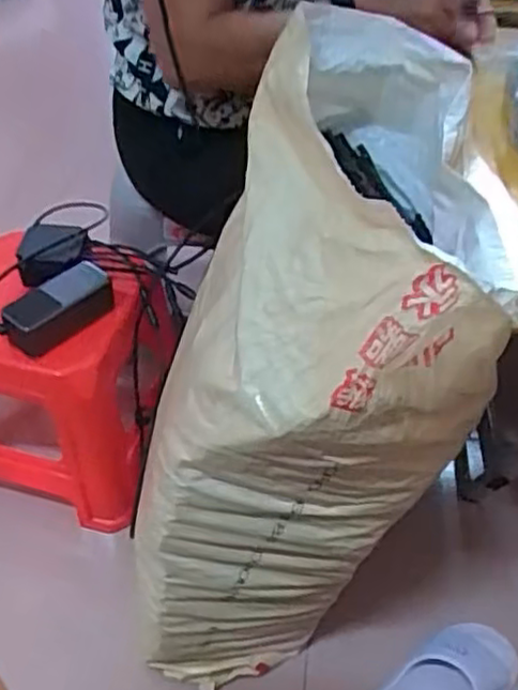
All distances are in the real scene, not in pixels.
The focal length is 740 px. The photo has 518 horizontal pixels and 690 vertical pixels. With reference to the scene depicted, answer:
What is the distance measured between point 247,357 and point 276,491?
0.130 metres

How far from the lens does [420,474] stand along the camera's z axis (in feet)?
2.116

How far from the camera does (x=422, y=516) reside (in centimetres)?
114.3

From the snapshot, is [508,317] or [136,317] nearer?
[508,317]

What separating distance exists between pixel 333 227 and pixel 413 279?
10.4 centimetres

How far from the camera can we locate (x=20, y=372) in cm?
85.3

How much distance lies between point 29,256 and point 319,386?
0.525 meters

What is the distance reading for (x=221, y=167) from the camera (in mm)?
915

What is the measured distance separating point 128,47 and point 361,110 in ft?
0.917

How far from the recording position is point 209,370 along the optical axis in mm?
658

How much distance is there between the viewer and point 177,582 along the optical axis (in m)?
0.760

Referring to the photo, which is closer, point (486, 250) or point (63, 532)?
point (486, 250)

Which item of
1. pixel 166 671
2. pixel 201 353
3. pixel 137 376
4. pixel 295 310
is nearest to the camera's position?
pixel 295 310

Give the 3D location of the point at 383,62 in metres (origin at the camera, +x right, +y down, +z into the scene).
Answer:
(0.137, -0.310, 0.817)

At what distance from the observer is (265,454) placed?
593mm

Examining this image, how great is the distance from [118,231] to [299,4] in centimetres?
43.2

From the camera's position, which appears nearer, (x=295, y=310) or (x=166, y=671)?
(x=295, y=310)

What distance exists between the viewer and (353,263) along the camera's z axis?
1.751 ft

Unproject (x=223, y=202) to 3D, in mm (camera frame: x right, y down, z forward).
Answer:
(-46, -183, 958)

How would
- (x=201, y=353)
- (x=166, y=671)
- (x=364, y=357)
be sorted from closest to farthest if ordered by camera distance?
(x=364, y=357) < (x=201, y=353) < (x=166, y=671)

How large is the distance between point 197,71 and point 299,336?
411 mm

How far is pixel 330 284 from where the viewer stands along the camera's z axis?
545 millimetres

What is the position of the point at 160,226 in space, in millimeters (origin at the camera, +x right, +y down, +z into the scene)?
(-139, -167, 1045)
